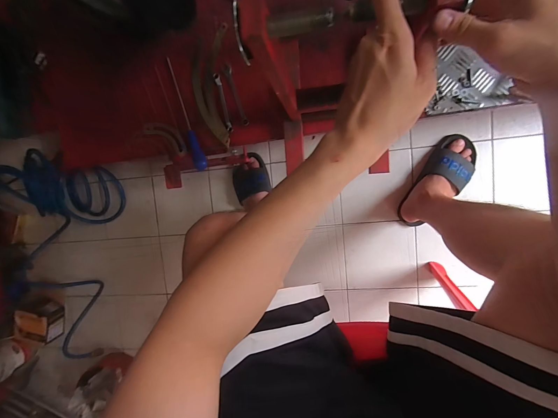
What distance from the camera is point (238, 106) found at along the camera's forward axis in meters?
0.613

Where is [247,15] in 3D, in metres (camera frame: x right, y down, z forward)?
(-0.028, -0.171, 0.237)

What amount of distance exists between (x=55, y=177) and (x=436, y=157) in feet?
3.579

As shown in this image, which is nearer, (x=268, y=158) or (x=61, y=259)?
(x=268, y=158)

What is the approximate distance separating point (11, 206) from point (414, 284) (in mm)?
1285

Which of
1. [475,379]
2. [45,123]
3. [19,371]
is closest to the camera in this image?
[475,379]

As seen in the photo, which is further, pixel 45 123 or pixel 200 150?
pixel 45 123

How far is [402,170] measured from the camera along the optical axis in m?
0.737

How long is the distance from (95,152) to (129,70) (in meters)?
0.349

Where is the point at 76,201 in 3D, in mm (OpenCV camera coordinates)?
(-647, -23, 855)

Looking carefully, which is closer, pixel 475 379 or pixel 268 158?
pixel 475 379

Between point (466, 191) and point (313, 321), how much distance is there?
604mm

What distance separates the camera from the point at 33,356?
3.058 feet

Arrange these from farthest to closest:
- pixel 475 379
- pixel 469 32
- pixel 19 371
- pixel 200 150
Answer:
pixel 19 371 > pixel 200 150 > pixel 475 379 > pixel 469 32

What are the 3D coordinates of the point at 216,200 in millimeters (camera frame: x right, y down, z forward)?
(-195, -28, 836)

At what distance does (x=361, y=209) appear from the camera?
0.773 metres

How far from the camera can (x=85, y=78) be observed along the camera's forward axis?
2.568 ft

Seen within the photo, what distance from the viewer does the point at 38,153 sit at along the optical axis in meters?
0.785

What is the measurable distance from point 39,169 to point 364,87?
0.965 m

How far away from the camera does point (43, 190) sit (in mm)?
815

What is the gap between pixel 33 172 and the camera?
2.612ft

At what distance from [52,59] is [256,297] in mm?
866

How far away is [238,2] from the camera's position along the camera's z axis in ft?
0.778
